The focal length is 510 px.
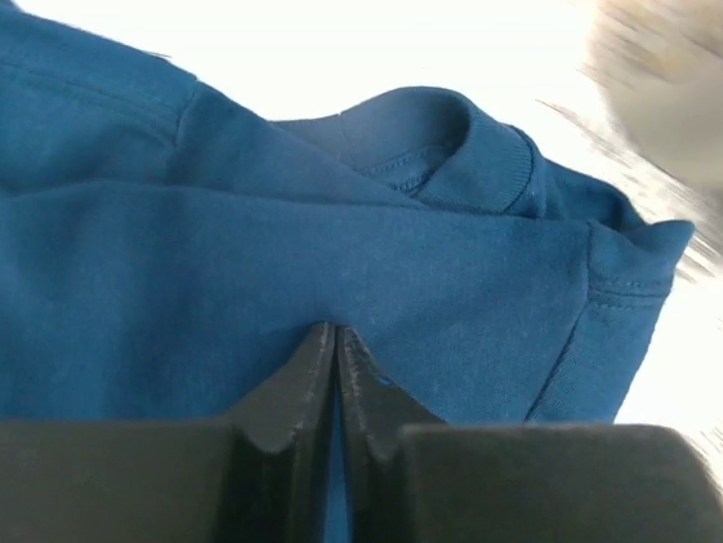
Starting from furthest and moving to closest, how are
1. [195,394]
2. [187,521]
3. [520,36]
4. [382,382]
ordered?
[520,36]
[195,394]
[382,382]
[187,521]

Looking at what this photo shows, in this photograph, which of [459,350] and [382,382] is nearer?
[382,382]

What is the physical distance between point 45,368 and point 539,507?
0.131 meters

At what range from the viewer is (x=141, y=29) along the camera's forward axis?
0.138m

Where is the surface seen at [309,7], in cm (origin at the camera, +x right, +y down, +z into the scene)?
(-1.5, -7.5, 14.3)

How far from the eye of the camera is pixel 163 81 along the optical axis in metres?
0.135

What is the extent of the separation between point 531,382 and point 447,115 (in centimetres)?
7.7

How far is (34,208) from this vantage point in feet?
0.411

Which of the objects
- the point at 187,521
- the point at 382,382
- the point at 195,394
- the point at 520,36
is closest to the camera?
the point at 187,521

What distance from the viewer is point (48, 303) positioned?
0.124 meters

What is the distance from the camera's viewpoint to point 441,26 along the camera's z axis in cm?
14.9

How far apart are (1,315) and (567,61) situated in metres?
0.173

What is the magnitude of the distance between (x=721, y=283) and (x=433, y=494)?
176 millimetres

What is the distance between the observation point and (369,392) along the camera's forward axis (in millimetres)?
93

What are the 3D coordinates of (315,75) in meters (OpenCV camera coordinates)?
(-0.013, -0.056, 0.145)

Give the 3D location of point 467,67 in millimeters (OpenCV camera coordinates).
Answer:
(31, -60, 151)

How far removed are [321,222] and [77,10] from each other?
0.090 metres

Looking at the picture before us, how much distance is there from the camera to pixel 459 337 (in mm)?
139

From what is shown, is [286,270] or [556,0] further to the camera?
[556,0]

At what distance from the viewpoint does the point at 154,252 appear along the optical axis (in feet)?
0.422

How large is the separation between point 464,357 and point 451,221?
0.122 ft

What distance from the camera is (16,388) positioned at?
0.403ft
